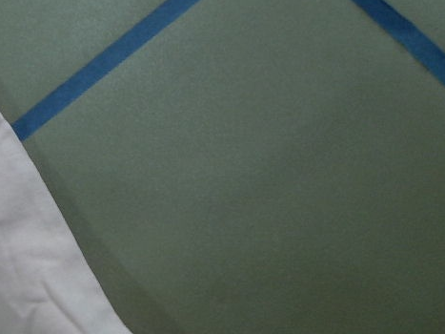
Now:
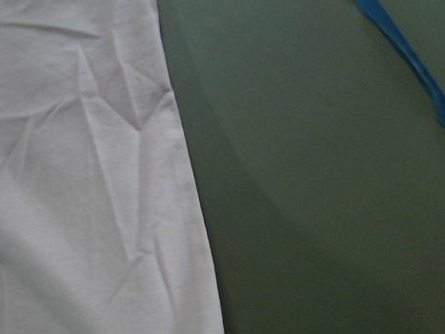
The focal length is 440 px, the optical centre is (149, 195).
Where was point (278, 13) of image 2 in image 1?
out of view
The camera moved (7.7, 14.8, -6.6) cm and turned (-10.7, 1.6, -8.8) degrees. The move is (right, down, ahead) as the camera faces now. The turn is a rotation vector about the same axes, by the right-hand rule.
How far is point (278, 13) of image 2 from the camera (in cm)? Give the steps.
In image 1: out of view, so can't triangulate
Depth ≈ 22.7 cm
